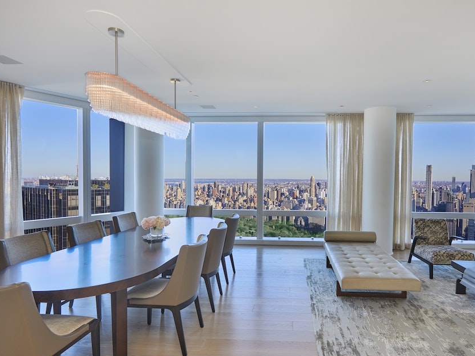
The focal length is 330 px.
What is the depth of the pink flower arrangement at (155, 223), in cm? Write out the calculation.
Opposite edges: (140, 223), (170, 222)
True span ≈ 30.8 cm
Apparent span = √((170 − 140)² + (223 − 222)²) = 30 px
Depth = focal length × true span / apparent span = 330 × 30.8 / 30 = 338.8 cm
